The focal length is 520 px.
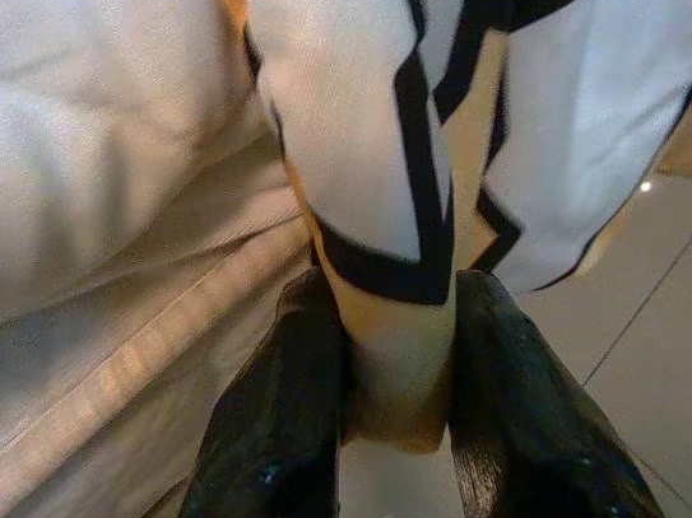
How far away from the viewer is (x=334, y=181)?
6.1 cm

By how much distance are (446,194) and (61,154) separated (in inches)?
2.31

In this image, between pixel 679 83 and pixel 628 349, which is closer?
pixel 679 83

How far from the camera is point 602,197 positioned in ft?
0.465

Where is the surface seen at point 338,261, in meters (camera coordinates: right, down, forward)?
(-0.001, 0.000, 0.067)

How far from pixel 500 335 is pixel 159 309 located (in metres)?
0.079

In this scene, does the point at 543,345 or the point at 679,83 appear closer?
the point at 543,345

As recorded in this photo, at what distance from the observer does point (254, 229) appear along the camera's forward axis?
115 millimetres

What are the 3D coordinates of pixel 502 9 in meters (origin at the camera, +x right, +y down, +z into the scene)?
(0.023, -0.036, 0.074)

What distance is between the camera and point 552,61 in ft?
0.341

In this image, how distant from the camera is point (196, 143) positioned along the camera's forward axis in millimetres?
85

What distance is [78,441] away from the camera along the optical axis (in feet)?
0.399

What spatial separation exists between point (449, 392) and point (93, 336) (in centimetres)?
8.0

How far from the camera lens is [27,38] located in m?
0.074

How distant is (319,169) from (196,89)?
0.102 ft

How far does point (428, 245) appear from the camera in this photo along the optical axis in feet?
0.212

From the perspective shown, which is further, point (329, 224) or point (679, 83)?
point (679, 83)

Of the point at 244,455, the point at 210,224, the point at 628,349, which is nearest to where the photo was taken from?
the point at 244,455

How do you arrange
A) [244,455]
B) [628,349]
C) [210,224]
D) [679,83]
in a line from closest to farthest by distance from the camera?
[244,455], [210,224], [679,83], [628,349]

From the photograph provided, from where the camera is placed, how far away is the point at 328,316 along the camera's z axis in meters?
0.071

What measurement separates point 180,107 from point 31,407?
0.268 feet

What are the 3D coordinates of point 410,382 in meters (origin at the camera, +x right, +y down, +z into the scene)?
(0.009, 0.018, 0.076)
